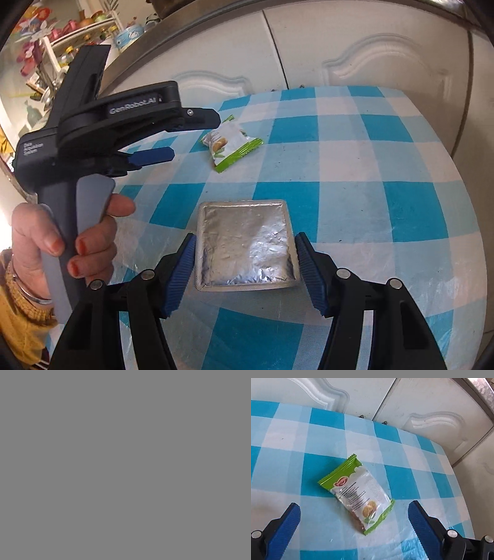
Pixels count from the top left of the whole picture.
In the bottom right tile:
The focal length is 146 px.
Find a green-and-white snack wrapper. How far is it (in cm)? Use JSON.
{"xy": [357, 495], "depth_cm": 14.1}
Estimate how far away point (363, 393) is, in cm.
23.0
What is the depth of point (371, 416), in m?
0.273
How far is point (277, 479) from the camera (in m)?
0.140
